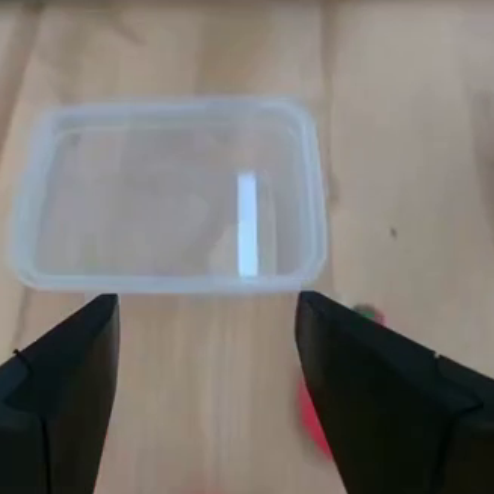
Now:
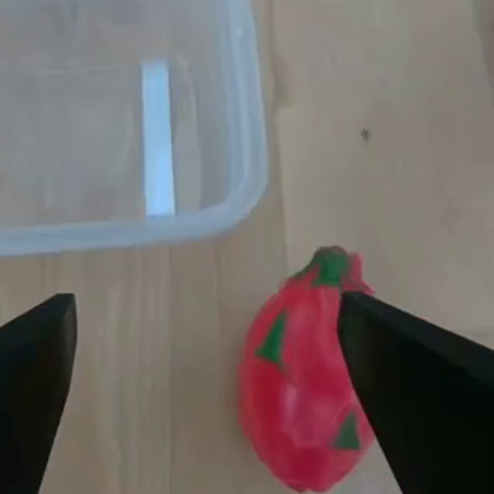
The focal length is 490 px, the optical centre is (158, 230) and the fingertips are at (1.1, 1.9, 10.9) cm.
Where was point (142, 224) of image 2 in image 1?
[234, 281]
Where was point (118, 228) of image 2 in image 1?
[216, 282]
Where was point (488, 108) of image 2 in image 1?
[483, 221]
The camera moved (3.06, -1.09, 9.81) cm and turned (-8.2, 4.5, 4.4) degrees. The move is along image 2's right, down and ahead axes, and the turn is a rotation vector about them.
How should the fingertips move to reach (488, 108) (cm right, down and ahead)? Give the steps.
In image 1: (483, 221)
Lens distortion: small
Without the rotation = (483, 221) rotated by (8.2, -4.5, -4.4) degrees = (431, 129)
Parallax in x = 431 - 488 = -57 px
Pixels from centre = 431 - 158 = 273 px
Depth = (focal length * move right - pixels from centre * move ahead) / parallax = (490 * 3.06 - 273 * 9.81) / (-57) = (1499.4 - 2678.13) / (-57) = -1178.73 / (-57) = 20.7 cm
Right of the camera ≈ 14.1 cm
Down from the camera ≈ -5.2 cm
Offset = (right, down, depth) - fingertips = (14.1, -5.2, 20.7) - (1.1, 1.9, 10.9) = (13.0, -7.1, 9.8) cm
Would closing now pinch that exact spot? no
